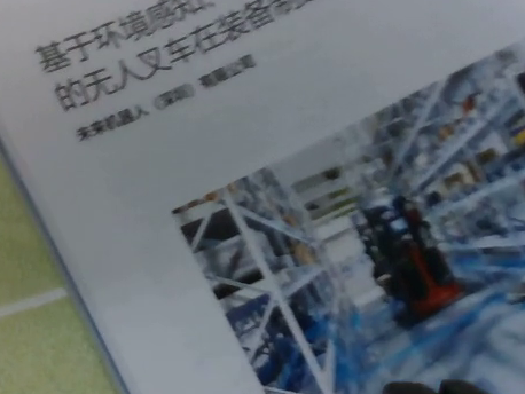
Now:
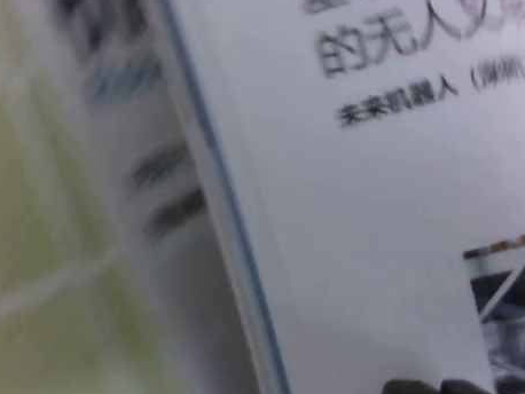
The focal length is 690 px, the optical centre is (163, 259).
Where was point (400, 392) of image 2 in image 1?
on the gripper
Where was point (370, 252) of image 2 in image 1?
out of view
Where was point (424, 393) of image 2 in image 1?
on the gripper
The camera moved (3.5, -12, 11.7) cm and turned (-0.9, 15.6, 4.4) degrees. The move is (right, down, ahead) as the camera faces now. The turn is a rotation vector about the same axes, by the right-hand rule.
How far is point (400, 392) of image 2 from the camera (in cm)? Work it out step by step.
In image 1: it moves with the camera, so can't triangulate
Depth ≈ 10.6 cm
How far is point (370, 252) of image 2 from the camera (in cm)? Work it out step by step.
In image 1: out of view, so can't triangulate
Depth ≈ 11.8 cm
